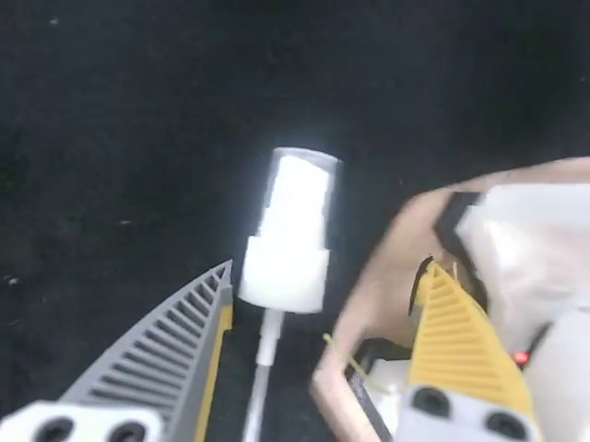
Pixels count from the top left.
Quick one: how much further out is the spot at pixel 509,70 than the spot at pixel 294,157?
(a) 12 millimetres
(b) 26 millimetres
b
please estimate depth for the spot at pixel 305,276
(a) 452 millimetres
(b) 907 millimetres
(c) 112 millimetres
(d) 225 millimetres
c
which one is more distant the spot at pixel 485,401 or the spot at pixel 383,84
(a) the spot at pixel 383,84
(b) the spot at pixel 485,401
a
